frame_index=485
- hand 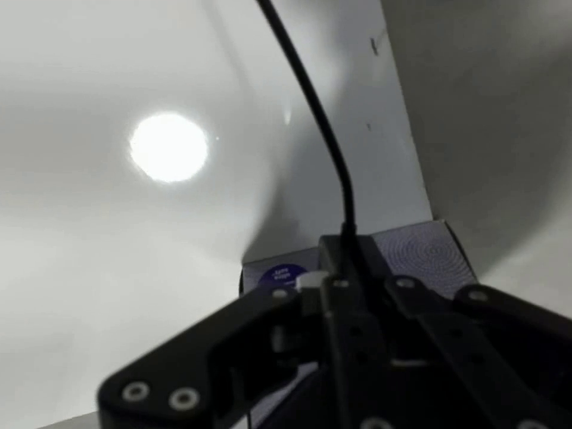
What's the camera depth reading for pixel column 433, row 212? 24.0 cm
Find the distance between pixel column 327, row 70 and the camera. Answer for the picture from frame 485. 17.0 cm
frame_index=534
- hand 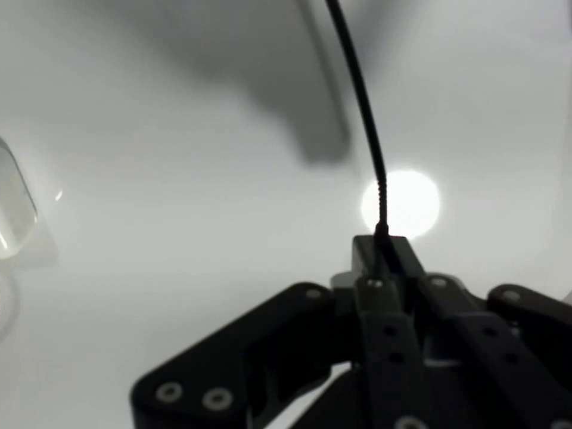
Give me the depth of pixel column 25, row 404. 28.1 cm
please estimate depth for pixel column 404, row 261 14.2 cm
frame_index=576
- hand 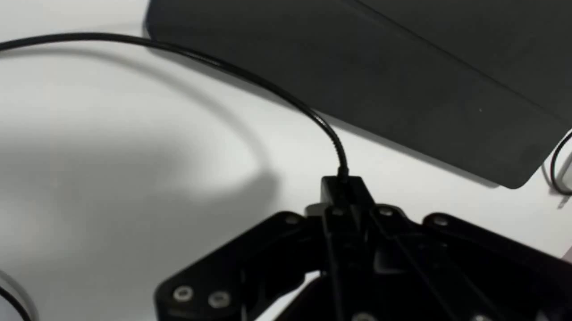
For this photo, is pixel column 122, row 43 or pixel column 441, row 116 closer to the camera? Pixel column 122, row 43
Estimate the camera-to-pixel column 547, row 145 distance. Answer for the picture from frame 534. 19.5 cm
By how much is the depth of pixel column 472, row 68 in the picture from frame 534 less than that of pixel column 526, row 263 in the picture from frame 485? 11.0 cm
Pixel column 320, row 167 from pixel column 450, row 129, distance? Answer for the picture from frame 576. 10.0 cm
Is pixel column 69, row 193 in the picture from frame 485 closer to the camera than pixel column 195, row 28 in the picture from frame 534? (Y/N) N
